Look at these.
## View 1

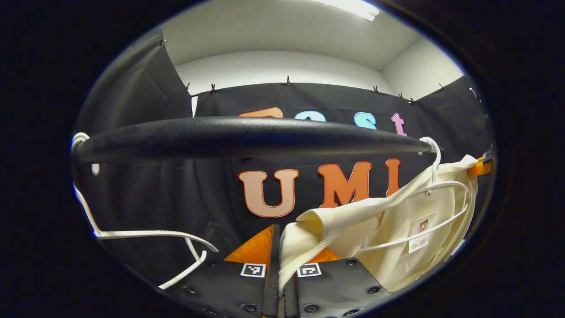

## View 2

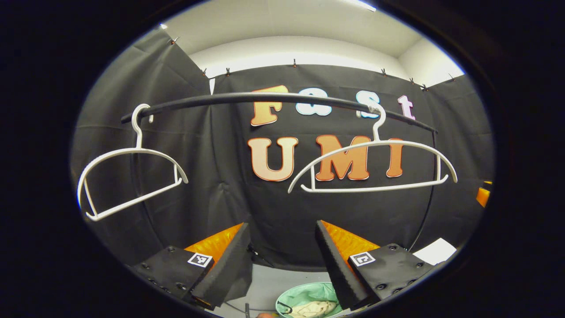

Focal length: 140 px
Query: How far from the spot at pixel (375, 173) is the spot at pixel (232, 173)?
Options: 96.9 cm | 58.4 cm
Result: 96.9 cm
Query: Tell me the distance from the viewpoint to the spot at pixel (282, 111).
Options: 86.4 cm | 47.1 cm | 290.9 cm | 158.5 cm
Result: 86.4 cm
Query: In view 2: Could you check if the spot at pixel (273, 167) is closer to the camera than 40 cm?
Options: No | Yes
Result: No
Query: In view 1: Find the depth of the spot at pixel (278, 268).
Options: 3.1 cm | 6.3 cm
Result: 6.3 cm
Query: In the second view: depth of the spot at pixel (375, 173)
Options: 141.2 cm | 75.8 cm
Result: 75.8 cm
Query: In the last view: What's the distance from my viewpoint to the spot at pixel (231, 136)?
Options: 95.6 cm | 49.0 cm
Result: 95.6 cm
